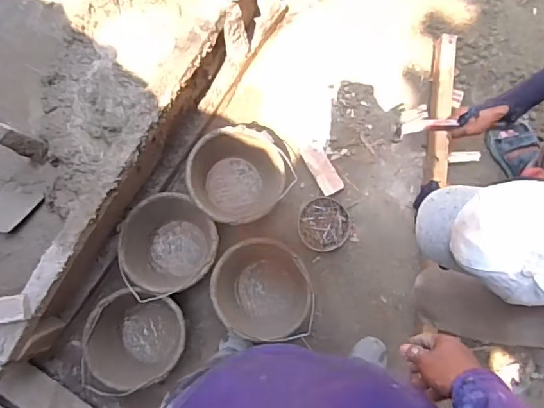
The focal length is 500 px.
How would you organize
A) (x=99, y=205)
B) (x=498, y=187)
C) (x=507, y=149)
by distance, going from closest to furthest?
(x=498, y=187) < (x=99, y=205) < (x=507, y=149)

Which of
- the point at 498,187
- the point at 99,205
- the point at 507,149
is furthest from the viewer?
the point at 507,149

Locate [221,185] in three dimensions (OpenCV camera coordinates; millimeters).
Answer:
(-138, -52, 1363)

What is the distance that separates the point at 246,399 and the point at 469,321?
2.432 ft

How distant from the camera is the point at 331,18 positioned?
1379 mm

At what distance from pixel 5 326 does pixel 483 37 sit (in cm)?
134.0

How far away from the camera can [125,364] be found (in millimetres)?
1323

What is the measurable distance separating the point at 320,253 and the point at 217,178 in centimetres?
34.7

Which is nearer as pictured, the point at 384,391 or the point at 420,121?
the point at 384,391

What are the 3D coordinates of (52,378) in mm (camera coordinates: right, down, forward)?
(-569, 451, 1288)

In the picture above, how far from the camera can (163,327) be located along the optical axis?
4.335 ft

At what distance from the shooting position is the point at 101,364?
1.298 meters

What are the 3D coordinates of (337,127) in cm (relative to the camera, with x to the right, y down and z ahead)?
(17.9, -21.0, 136.3)

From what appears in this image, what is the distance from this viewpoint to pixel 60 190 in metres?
1.275

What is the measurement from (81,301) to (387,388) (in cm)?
97.1

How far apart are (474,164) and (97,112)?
980 millimetres

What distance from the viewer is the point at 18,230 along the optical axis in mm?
1290

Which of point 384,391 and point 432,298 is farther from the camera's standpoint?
point 432,298

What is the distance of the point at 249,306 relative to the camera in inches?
51.57

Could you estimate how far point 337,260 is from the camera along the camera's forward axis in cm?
129.5

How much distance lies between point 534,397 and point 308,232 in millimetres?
704

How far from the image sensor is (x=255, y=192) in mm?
1363

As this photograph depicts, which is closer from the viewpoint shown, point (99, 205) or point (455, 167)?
point (99, 205)
